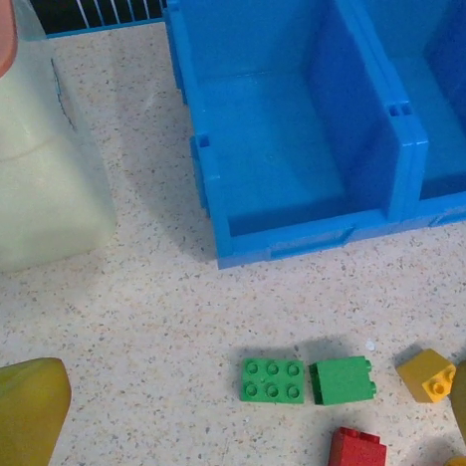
Pushing the yellow brick seen at (426, 374) over toward the red brick seen at (356, 453): right or left, camera view?
A. left
B. right
-> A.
In the camera view, does sliding the red brick seen at (356, 453) toward the yellow brick seen at (426, 374) mean moving it left or right?
A. right
B. left
-> A.
